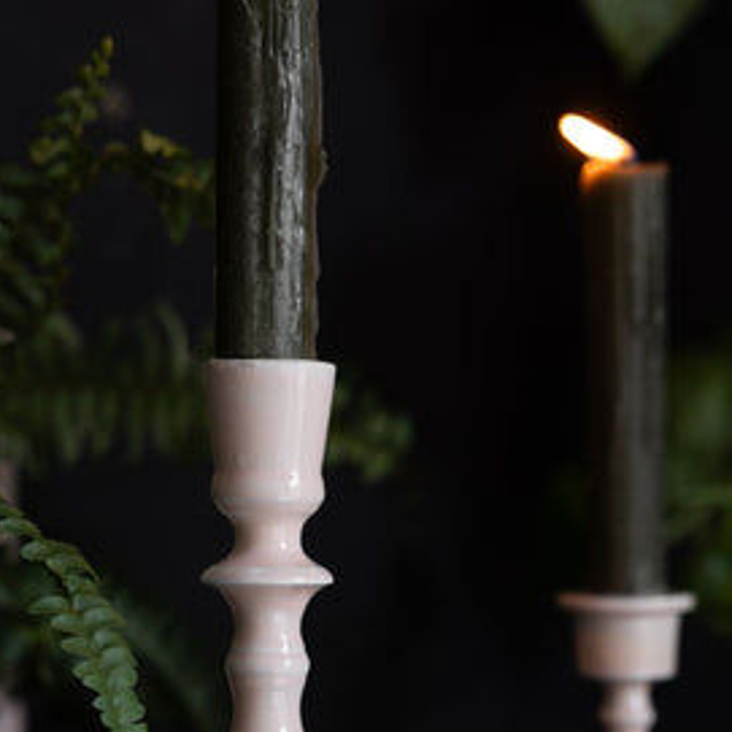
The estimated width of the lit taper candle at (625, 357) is 2.1 centimetres.
